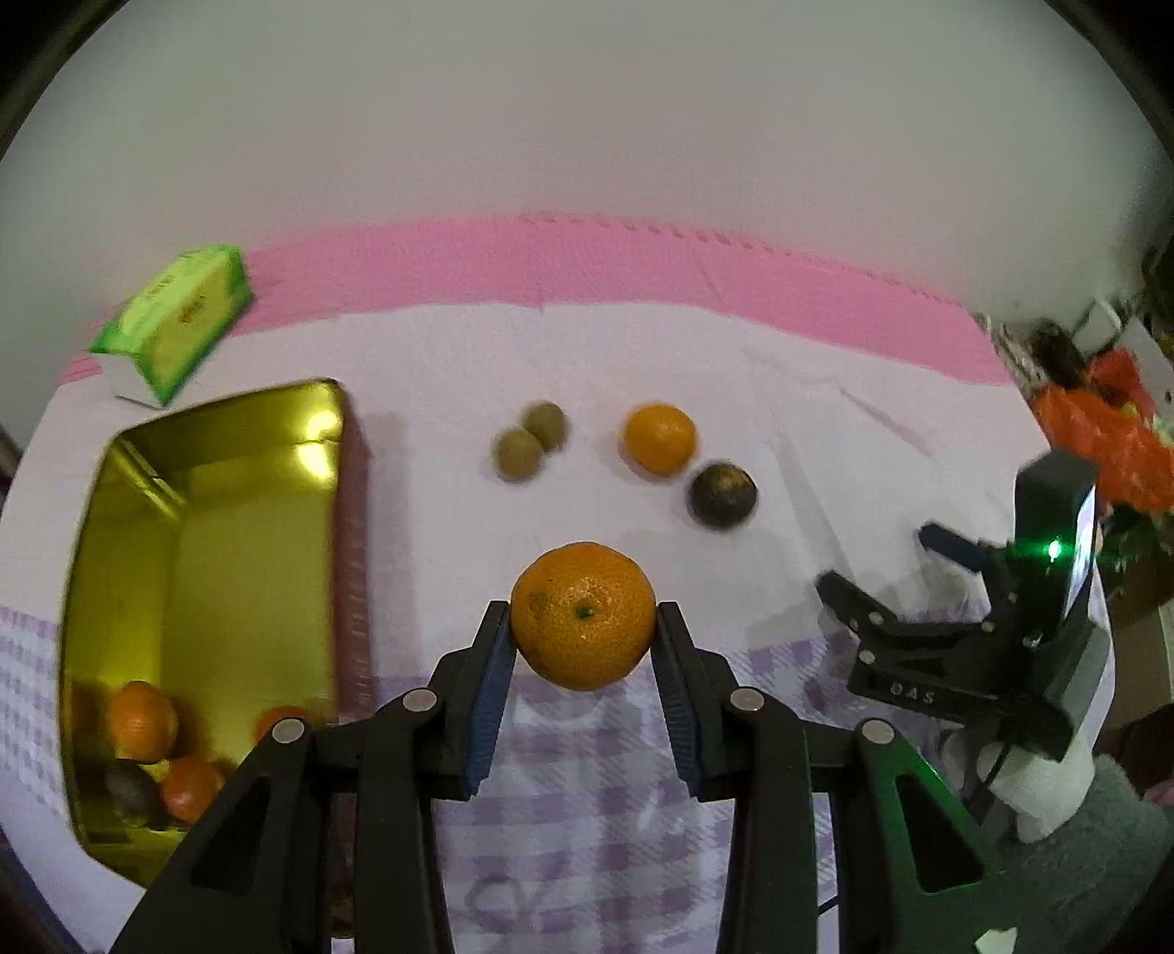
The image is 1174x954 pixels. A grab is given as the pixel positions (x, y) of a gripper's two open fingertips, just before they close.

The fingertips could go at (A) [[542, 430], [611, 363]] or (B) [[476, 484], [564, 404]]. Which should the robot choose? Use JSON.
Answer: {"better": "B", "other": "finger_hits_object"}

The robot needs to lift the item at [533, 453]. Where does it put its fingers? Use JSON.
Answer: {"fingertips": [[497, 426], [568, 470]]}

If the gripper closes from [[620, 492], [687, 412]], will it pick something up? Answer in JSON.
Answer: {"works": true}

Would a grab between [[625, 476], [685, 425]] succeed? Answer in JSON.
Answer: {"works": true}

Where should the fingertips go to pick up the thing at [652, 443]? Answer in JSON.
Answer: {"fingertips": [[610, 490], [682, 406]]}

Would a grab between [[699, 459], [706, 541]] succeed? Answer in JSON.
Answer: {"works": false, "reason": "blocked"}

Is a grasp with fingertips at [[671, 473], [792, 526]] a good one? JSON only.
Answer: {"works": false, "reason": "blocked"}

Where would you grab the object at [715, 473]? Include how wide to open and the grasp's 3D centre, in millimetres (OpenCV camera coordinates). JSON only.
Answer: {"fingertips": [[679, 500], [760, 500]], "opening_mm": 47, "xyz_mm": [70, -1, 225]}

